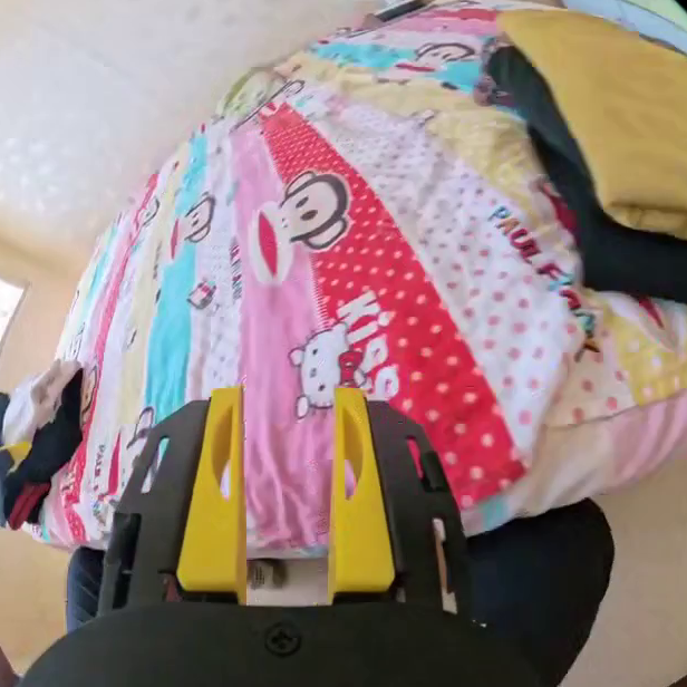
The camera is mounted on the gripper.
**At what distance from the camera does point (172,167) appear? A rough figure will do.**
~110 cm.

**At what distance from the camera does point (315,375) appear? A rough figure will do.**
~28 cm.

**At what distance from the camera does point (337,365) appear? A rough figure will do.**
~27 cm.

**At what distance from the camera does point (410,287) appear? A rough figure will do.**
~27 cm.

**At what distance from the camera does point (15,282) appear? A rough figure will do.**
~119 cm.

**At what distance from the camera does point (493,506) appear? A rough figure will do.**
~19 cm.

